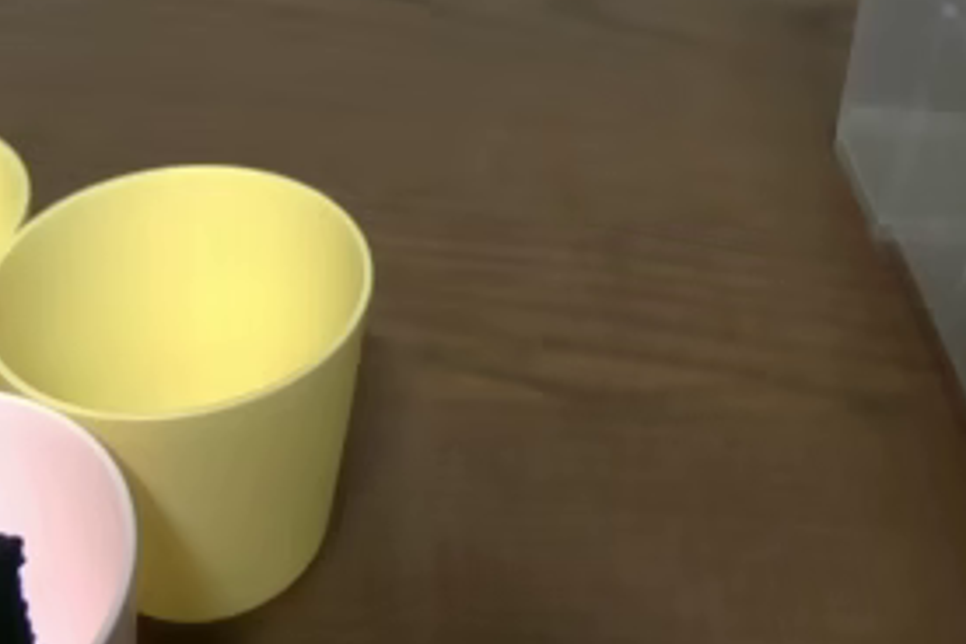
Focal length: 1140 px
1. Exceeds 30 millimetres in width: the yellow cup located at (180, 288)?
Yes
2. Estimate depth: the yellow cup located at (180, 288).
Looks like 274 millimetres.
3. how long is the yellow cup located at (180, 288) actually, not in the image
It's about 95 millimetres long.
